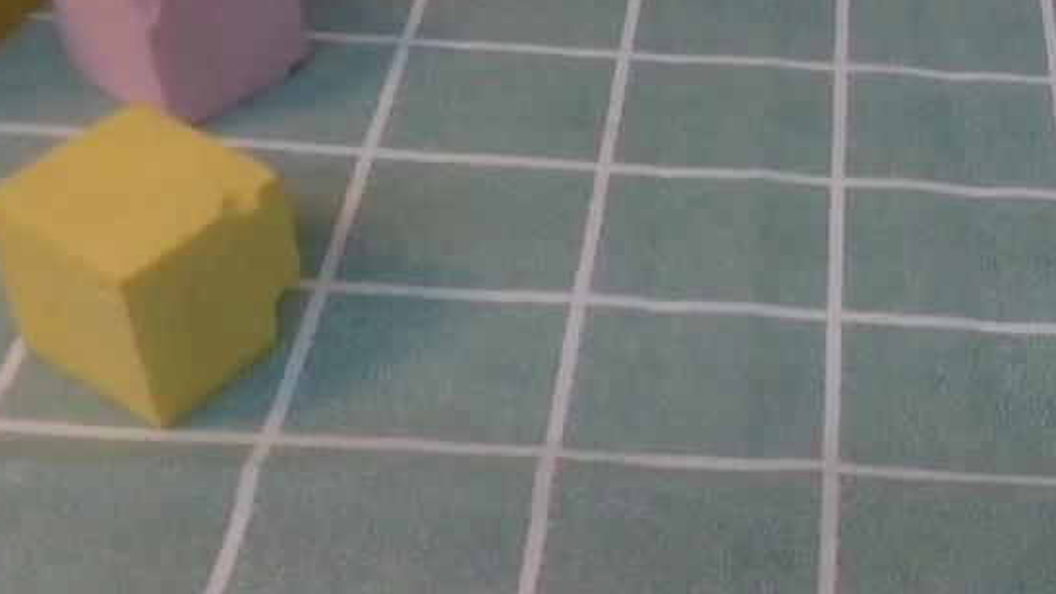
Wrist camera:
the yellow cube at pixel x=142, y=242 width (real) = 5.6 cm
